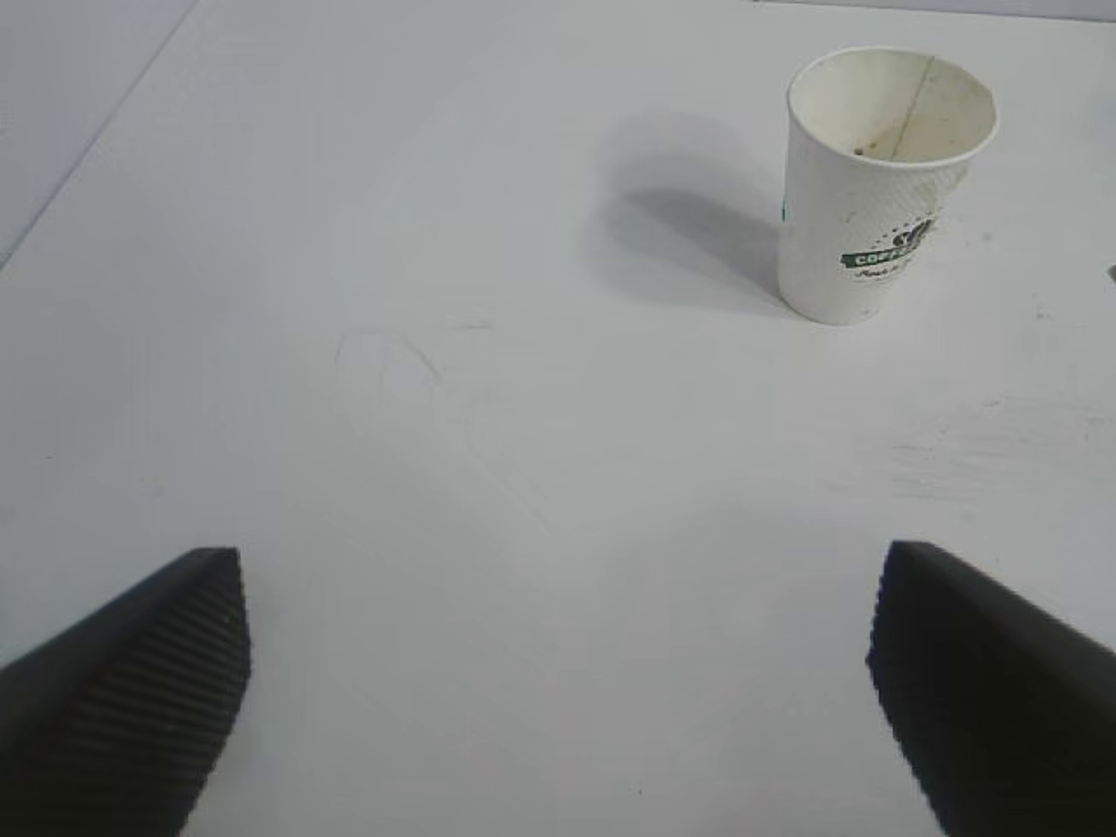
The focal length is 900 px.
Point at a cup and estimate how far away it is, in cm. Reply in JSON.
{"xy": [888, 183], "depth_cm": 36.7}
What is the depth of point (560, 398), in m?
0.44
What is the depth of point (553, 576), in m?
0.39
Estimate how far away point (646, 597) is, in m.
0.38
